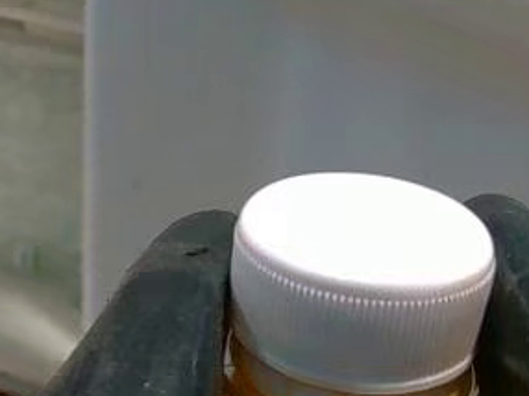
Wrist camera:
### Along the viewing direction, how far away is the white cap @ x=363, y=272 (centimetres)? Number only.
7.0

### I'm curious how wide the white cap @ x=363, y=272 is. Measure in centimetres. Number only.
2.6

